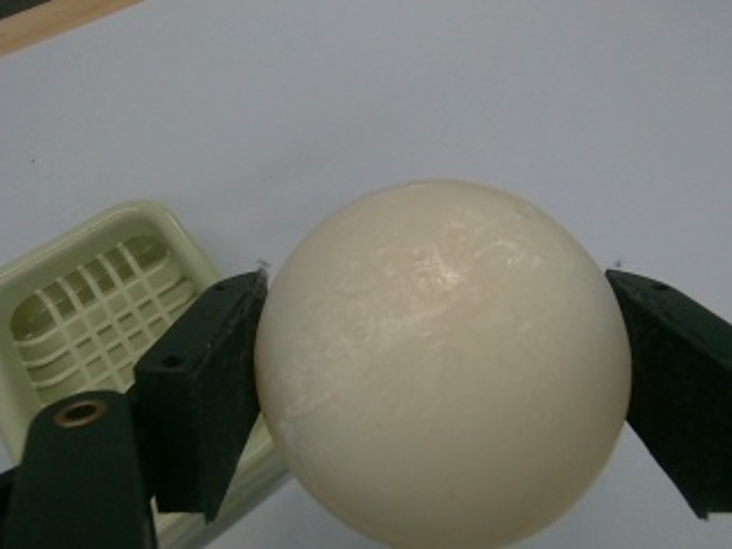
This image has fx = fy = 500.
Need depth of the ball near [444, 362] from the camera.
1: 1 inch
2: 3 inches
3: 13 inches
4: 6 inches
2
How far is pixel [614, 131] from where the picture was taken?
1: 10 inches
2: 6 inches
1
i need the depth for pixel [174, 357]
Round it.
3 inches.
Distance between the pale green slatted tray near [85, 309] and the ball near [444, 362] please
1: 13 inches
2: 7 inches
2
How far away from the viewer does the pale green slatted tray near [85, 309] sit?
1: 36 inches
2: 8 inches
3: 4 inches
4: 17 inches
2
Pixel [632, 300] is less than 8 inches from camera, true?
1: No
2: Yes
2
Is pixel [428, 250] less than 4.9 inches out from the lens?
1: No
2: Yes
2
